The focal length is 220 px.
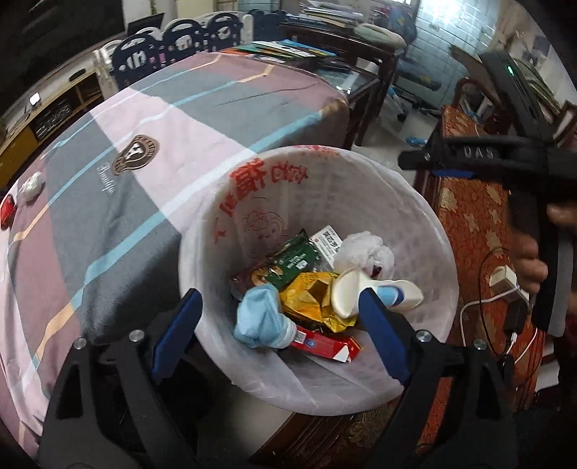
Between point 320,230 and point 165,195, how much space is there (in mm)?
227

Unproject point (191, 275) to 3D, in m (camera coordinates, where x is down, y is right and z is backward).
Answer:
(0.034, -0.068, -0.162)

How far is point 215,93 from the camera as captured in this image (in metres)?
0.341

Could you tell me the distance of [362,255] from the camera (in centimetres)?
27.3

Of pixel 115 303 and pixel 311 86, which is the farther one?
pixel 311 86

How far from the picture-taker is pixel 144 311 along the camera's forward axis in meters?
0.181

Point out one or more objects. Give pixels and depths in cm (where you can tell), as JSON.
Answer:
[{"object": "crumpled white wad", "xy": [31, 185]}, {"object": "trash bin", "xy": [428, 231], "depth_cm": 21.1}, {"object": "cloth-covered table", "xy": [151, 152], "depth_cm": 25.0}]

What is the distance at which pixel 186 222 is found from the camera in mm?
198

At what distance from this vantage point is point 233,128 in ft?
0.916

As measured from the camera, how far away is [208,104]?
318 millimetres

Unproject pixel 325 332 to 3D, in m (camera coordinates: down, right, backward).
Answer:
(0.114, 0.054, -0.230)

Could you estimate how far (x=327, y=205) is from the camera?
315 millimetres

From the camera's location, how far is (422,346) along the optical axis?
0.064 meters

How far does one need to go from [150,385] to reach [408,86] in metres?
2.470

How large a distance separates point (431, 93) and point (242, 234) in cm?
235.1

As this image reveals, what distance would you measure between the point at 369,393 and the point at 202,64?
28.61 inches

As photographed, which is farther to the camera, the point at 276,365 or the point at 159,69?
the point at 159,69

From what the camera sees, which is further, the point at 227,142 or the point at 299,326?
the point at 227,142
